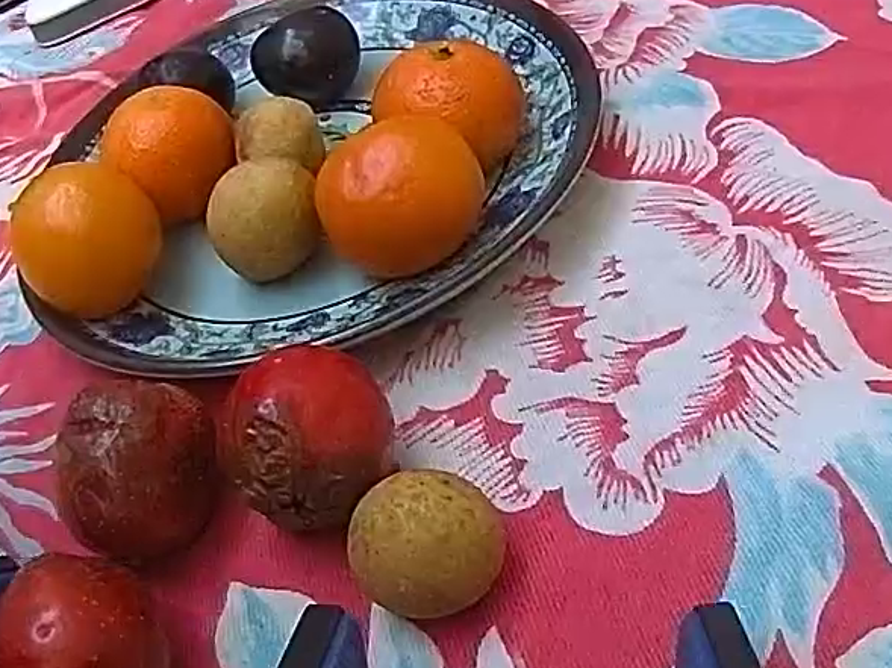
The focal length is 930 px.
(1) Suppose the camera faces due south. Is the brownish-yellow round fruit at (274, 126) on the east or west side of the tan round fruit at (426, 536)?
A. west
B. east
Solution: B. east
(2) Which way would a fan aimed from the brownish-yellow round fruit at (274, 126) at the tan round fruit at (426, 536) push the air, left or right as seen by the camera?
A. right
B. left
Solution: A. right
